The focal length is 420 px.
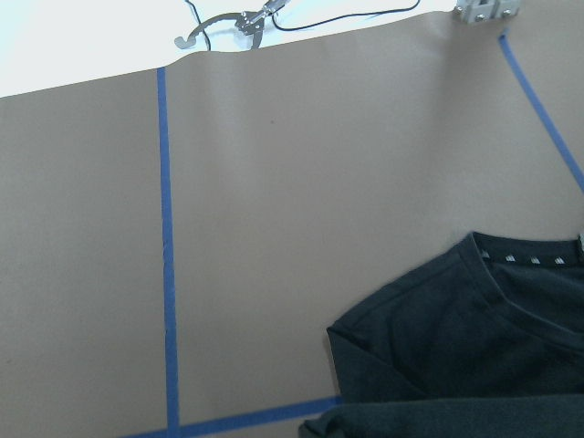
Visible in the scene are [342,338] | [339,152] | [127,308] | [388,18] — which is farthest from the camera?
[388,18]

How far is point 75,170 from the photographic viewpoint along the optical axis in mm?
459

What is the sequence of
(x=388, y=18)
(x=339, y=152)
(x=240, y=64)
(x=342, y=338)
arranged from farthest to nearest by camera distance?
(x=388, y=18) → (x=240, y=64) → (x=339, y=152) → (x=342, y=338)

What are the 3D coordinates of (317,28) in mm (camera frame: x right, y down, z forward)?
(39, -309, 679)

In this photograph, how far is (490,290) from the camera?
0.352m

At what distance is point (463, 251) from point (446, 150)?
4.51 inches

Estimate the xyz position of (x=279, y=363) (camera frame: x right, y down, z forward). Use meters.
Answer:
(-0.011, 0.117, 0.350)

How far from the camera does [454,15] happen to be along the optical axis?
1.669 feet

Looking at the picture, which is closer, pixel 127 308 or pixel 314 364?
pixel 314 364

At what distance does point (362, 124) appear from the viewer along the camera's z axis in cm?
45.2

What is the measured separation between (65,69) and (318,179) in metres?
0.507

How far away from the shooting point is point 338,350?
0.345 meters

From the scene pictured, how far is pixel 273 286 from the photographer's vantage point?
14.96 inches

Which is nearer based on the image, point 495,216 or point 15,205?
point 495,216

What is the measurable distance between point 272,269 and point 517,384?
216mm

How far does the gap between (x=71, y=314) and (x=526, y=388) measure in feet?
1.264

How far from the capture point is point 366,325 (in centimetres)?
35.1

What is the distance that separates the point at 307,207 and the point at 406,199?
0.096 metres

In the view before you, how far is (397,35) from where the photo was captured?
50.6 centimetres

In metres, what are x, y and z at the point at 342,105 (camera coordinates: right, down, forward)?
(0.055, -0.128, 0.466)

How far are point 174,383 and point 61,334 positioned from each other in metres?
0.117

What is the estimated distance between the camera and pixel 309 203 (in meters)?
0.415

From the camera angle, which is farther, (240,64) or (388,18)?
(388,18)
